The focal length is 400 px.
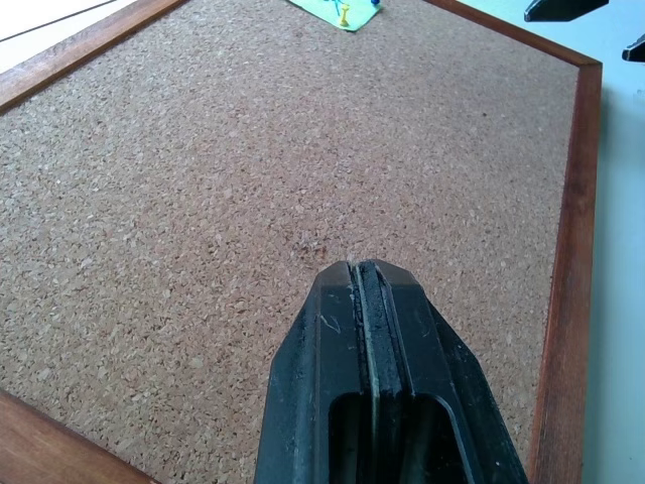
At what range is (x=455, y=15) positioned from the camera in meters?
0.312

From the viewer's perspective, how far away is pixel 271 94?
0.734ft

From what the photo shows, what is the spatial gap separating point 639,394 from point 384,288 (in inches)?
5.92

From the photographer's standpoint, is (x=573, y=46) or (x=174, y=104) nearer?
(x=174, y=104)

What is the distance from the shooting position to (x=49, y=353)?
13.0 centimetres

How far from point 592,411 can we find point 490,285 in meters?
0.060

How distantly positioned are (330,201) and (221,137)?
0.211 ft

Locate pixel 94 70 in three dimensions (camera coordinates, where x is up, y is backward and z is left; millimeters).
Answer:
(93, -209, 122)

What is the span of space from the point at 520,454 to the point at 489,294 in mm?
64

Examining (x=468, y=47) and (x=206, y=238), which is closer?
(x=206, y=238)

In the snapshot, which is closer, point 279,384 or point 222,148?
point 279,384

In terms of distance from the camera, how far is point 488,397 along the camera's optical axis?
2.38 inches

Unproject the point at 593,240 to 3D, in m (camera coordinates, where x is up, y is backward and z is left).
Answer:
(0.002, -0.198, -0.137)

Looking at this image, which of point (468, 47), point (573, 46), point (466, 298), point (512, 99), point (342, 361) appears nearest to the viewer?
point (342, 361)

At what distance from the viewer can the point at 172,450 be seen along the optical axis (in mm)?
120

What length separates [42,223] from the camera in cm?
15.5

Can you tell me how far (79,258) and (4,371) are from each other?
0.044 meters

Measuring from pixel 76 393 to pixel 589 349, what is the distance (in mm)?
195

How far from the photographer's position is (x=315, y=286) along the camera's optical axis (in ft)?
0.268

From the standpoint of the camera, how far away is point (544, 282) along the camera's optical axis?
184mm

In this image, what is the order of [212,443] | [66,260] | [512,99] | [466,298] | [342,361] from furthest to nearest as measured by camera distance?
[512,99] > [466,298] > [66,260] > [212,443] > [342,361]

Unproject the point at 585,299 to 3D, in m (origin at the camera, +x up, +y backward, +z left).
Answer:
(-0.025, -0.176, -0.118)

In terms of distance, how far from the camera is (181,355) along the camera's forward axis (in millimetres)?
137
